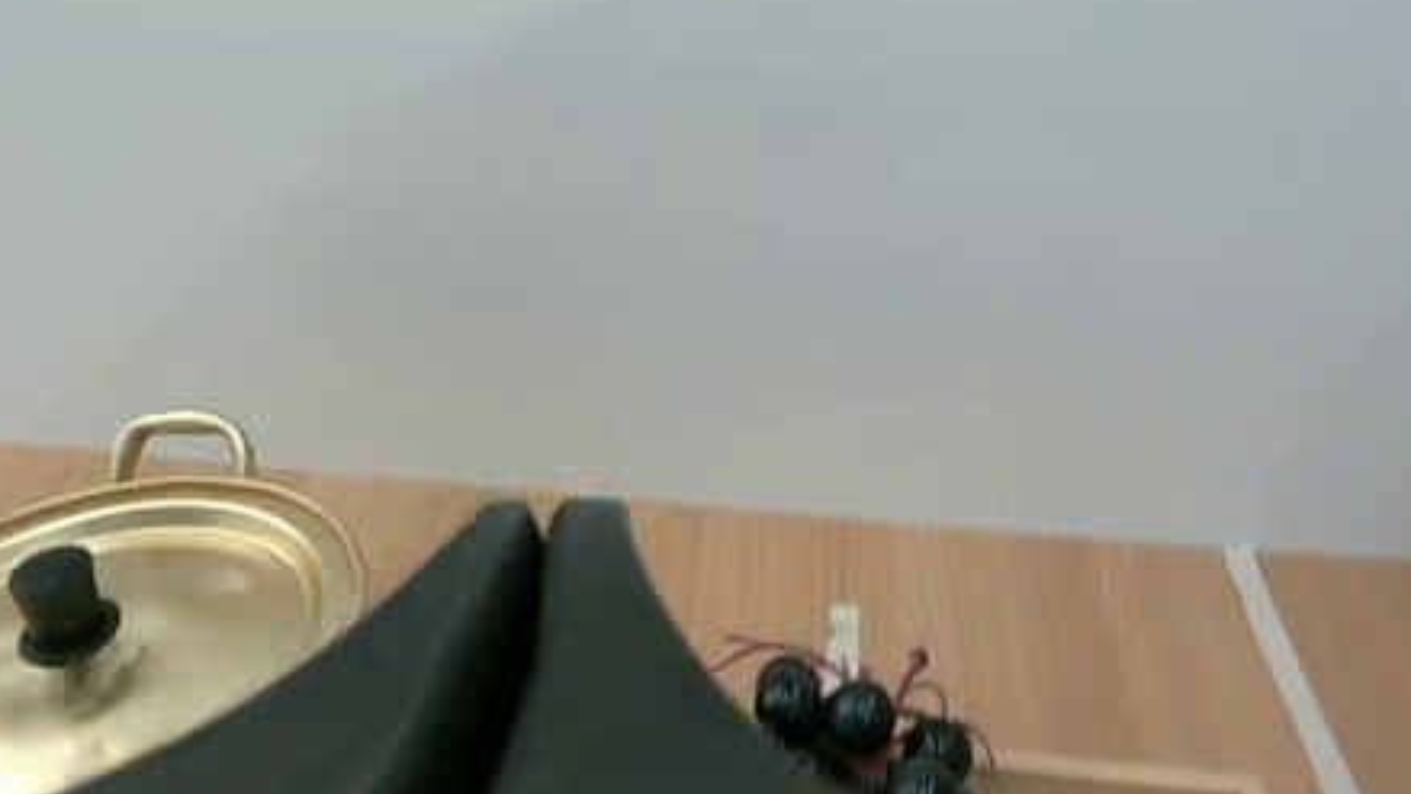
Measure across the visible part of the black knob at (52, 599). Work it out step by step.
Physical size ~ 3.3 cm
Endpoints: (29, 556), (84, 658)
Size in the image = sqrt((84 - 29)**2 + (658 - 556)**2) = 116 px
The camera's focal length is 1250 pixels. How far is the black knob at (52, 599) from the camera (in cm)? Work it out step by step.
Distance = focal length * physical size / size in the image = 1250 * 3.3 / 116 = 35.6 cm
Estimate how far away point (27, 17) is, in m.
0.503
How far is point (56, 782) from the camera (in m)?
0.316
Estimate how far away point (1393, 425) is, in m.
0.490
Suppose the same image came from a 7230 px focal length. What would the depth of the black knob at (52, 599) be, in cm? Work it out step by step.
Distance = focal length * physical size / size in the image = 7230 * 3.3 / 116 = 205.7 cm
